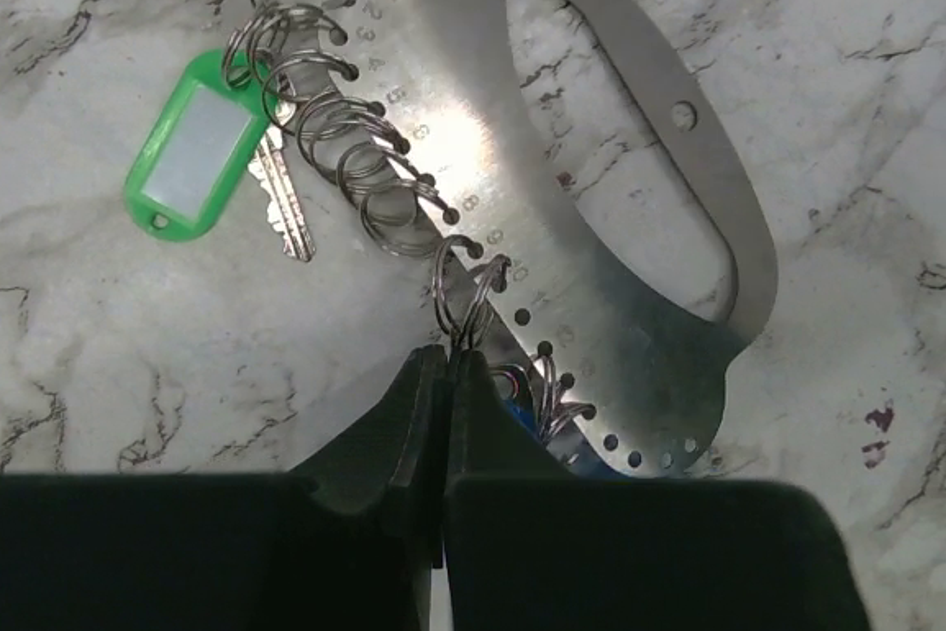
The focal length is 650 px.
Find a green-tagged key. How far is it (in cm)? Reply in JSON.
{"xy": [202, 143], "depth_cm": 15.5}
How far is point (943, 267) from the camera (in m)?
0.195
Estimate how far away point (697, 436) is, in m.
0.177
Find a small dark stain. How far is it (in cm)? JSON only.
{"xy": [884, 415], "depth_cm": 19.7}
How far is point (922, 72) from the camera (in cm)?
18.7
